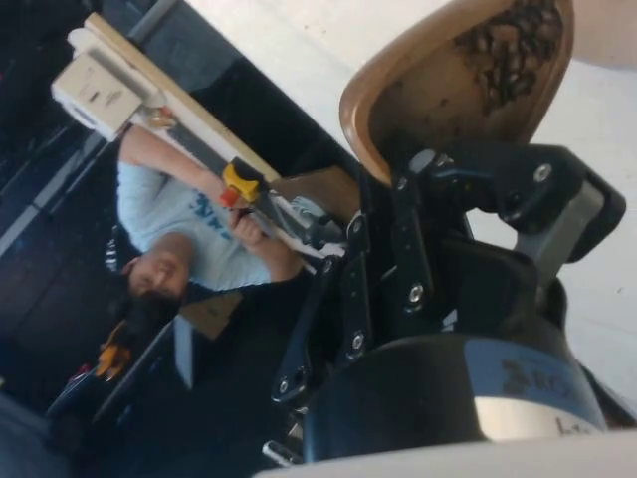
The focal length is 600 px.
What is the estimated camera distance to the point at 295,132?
135.4 cm

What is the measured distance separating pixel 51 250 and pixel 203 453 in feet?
7.32

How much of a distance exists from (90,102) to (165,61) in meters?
2.49

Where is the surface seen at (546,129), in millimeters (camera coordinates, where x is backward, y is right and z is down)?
(-466, 173, -92)

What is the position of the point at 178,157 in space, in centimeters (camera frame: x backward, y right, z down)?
(-167.2, -39.1, -25.4)

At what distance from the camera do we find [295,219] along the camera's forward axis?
55.99 inches

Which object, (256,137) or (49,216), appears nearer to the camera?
(256,137)

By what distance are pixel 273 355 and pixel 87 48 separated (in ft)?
6.64

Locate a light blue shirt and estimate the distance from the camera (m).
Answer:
(184,214), 1.883 m

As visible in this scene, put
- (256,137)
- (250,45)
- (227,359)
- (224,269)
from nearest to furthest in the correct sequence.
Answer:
(250,45) → (256,137) → (224,269) → (227,359)

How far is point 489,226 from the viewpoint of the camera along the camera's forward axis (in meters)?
0.68

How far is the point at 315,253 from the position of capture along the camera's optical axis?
1.74 m

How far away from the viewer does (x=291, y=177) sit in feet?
3.90

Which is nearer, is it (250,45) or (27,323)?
(250,45)

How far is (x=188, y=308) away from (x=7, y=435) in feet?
5.62

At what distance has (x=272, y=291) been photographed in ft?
11.44

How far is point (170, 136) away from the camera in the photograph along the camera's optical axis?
1520mm

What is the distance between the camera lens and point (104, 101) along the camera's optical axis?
4.043 feet
